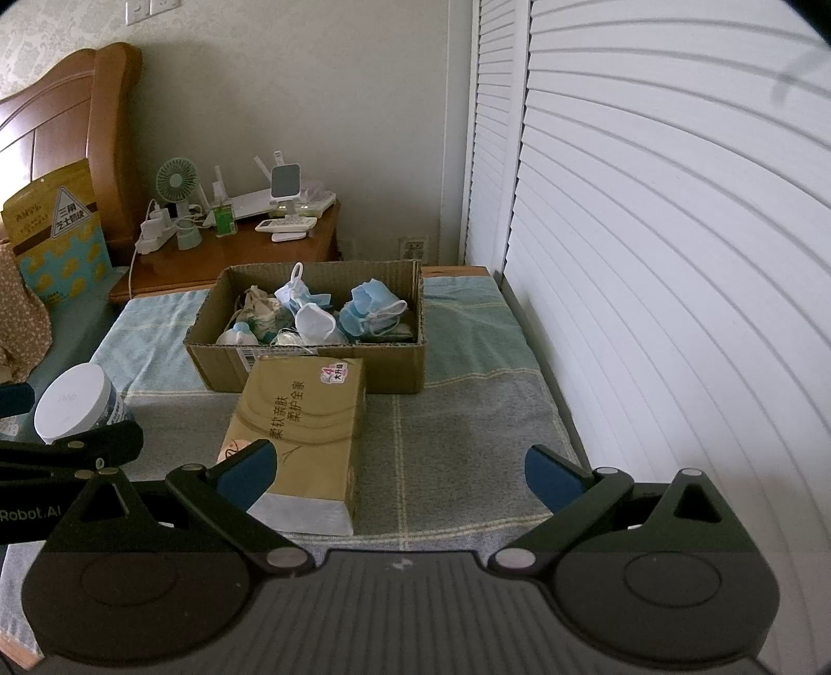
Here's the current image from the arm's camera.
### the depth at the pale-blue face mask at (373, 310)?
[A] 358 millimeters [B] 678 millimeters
[A]

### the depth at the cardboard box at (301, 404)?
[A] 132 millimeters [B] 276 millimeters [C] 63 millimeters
[B]

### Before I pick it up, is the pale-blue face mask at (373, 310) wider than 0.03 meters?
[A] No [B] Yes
[B]

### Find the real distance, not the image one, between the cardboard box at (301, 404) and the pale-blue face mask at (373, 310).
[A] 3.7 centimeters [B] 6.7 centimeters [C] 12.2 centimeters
[C]

